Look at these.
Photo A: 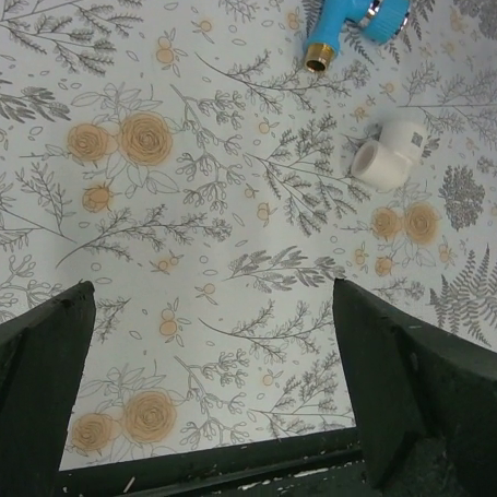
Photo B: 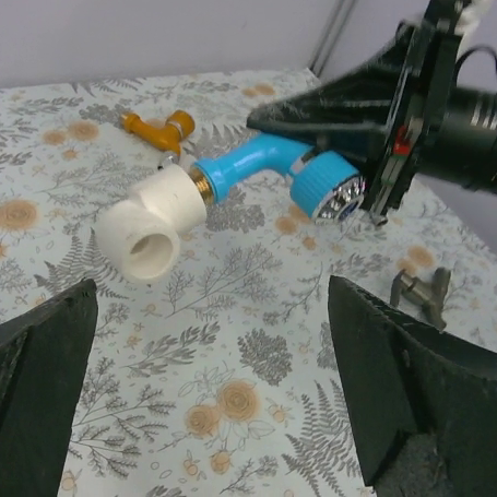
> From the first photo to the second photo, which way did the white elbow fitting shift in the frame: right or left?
left
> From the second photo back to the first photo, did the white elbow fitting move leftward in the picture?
no
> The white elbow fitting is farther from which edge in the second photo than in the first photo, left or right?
right
